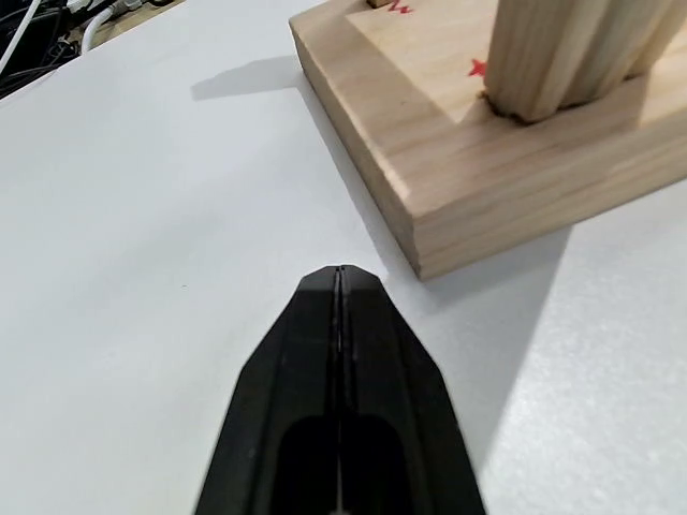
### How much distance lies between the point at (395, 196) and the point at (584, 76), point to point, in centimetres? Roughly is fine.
Roughly 5 centimetres.

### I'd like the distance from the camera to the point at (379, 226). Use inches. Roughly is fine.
Roughly 4 inches.

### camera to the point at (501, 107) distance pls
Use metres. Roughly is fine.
Roughly 0.09 metres.

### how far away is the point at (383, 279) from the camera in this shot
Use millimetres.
Roughly 101 millimetres.

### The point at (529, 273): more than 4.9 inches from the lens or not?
Nope.

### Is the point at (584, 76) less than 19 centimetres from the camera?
Yep.

